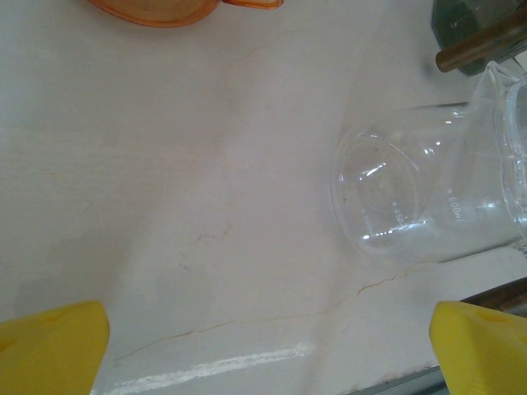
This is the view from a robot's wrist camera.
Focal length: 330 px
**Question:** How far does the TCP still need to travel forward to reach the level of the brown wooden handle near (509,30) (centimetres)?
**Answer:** 19.8 centimetres

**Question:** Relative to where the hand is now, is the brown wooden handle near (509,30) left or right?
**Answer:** Right

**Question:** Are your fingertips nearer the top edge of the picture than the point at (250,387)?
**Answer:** Yes

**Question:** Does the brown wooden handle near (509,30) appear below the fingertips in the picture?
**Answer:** No

